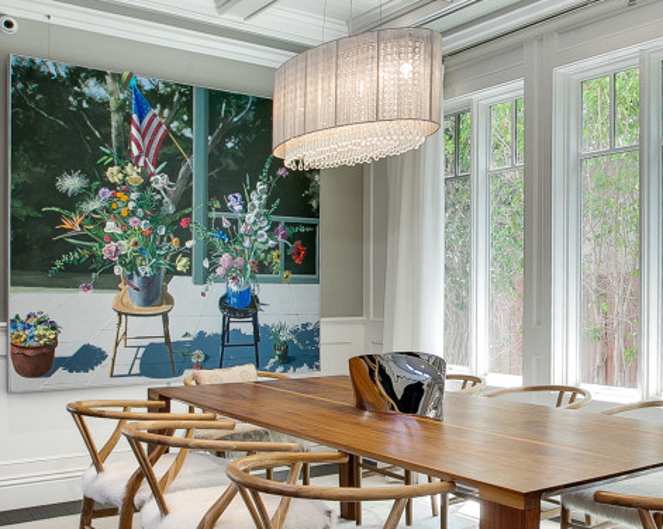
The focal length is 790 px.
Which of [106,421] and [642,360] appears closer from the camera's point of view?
[642,360]

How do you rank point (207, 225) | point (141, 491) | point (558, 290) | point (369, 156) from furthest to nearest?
point (207, 225)
point (558, 290)
point (369, 156)
point (141, 491)

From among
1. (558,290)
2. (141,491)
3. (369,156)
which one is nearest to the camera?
(141,491)

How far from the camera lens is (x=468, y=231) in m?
5.03

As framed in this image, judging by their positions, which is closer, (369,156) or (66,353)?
(369,156)

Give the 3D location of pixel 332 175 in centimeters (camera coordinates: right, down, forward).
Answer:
(3, -62, 566)

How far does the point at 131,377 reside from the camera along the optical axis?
481 cm

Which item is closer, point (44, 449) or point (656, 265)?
point (656, 265)

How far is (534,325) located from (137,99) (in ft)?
8.76

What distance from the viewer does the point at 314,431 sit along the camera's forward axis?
8.09 feet

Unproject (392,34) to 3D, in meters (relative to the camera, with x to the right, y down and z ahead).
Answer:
(0.23, -0.82, 2.86)

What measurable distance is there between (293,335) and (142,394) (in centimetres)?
104

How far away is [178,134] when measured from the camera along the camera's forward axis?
502cm

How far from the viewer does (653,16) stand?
12.4 feet

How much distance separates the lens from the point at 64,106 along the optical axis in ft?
15.4

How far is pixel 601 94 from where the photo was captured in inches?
164

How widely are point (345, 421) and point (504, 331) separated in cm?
230

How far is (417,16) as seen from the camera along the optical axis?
4.81 metres

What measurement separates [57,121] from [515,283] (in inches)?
108

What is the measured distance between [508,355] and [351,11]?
2313 mm

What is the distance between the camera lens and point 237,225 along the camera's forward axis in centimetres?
517

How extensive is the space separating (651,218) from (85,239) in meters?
3.10

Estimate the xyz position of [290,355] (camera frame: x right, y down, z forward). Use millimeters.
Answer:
(-256, 613, 5361)
